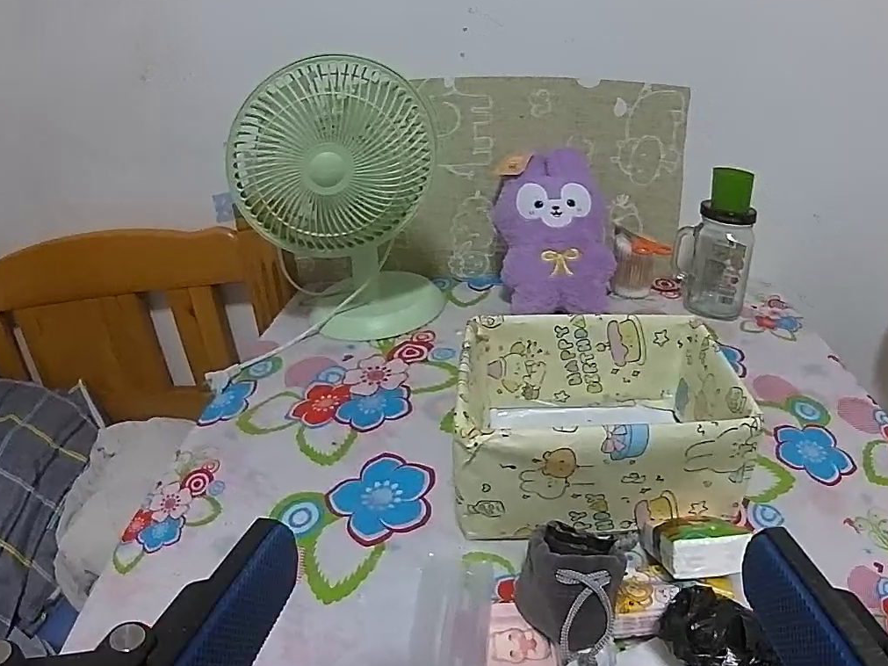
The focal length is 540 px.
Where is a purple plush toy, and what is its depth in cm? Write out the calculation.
Position in the image: (547, 213)
Edge pixels: (505, 240), (604, 226)
Span in the image = √((604 - 505)² + (240 - 226)²) = 100 px
Actual span ≈ 12.4 cm
Depth = focal length × actual span / span in the image = 540 × 12.4 / 100 = 67.0 cm
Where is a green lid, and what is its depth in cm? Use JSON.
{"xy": [732, 184], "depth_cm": 58.5}
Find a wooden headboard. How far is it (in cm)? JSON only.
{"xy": [74, 296], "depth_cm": 72.2}
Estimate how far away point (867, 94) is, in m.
0.618
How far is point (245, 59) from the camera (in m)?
0.593
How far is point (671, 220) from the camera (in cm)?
73.9
